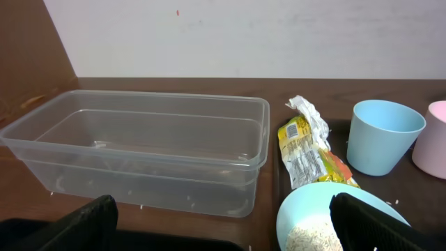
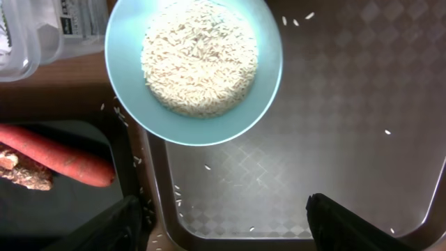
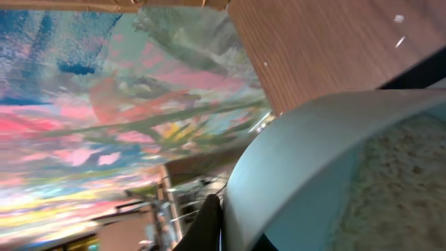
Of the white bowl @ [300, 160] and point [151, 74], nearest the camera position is the white bowl @ [300, 160].
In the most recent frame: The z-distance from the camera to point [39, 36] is 349mm.
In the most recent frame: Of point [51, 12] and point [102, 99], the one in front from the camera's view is point [51, 12].
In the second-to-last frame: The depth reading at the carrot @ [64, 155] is 213mm.
